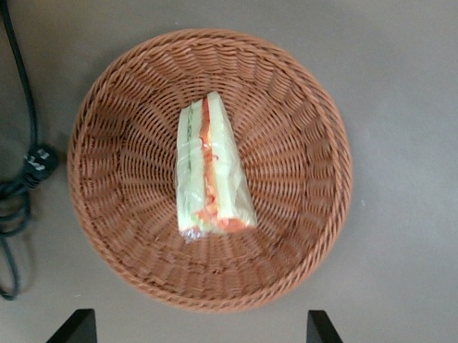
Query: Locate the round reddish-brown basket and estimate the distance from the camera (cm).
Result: <118, 112>, 39 cm
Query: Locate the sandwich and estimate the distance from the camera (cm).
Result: <212, 171>, 31 cm
